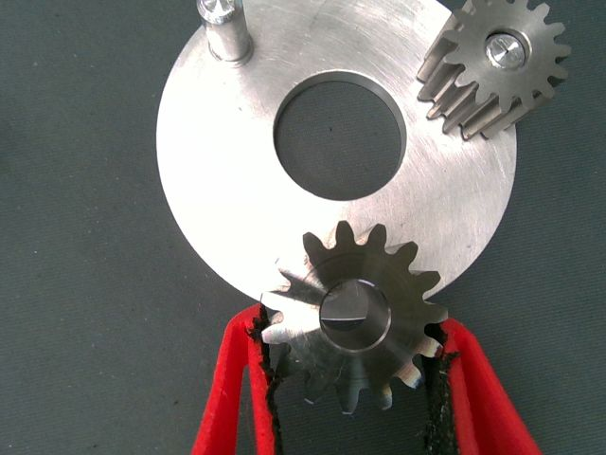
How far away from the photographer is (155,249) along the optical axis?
135mm

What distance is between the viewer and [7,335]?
129 millimetres

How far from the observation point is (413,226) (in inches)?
5.24

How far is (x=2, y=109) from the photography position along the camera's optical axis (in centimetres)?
13.7

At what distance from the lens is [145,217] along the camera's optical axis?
136 mm

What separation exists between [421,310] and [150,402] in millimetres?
103

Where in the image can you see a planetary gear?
(356, 318)

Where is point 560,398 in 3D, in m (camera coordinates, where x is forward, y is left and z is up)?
(0.135, -0.093, -0.062)

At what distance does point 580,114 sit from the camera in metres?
0.15

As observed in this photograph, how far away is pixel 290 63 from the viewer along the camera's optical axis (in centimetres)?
13.6

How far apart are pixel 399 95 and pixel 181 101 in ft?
0.26

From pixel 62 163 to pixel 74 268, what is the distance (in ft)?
0.13

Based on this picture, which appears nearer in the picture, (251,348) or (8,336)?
(251,348)

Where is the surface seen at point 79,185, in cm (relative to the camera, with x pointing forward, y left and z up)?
(13.5, 8.5, 1.7)

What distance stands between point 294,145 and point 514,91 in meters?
0.07

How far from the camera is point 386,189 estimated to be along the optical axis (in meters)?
0.13

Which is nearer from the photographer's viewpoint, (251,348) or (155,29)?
(251,348)

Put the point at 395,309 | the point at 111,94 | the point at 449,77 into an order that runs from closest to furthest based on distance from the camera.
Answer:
the point at 395,309 < the point at 449,77 < the point at 111,94
